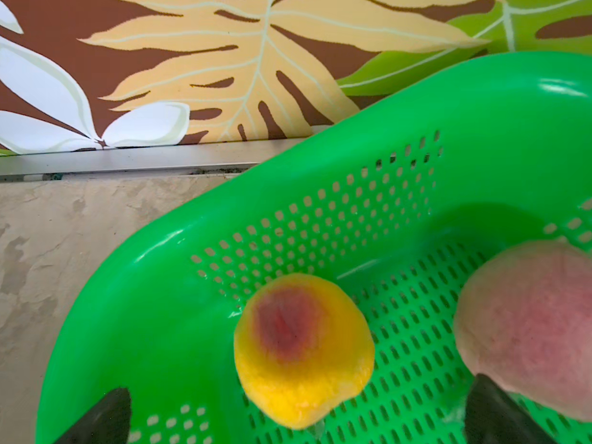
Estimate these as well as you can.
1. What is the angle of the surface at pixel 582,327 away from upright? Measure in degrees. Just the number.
81
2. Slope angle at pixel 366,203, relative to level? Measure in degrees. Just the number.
78
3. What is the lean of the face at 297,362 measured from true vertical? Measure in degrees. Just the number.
76
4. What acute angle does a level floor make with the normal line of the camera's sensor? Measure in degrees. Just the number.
67
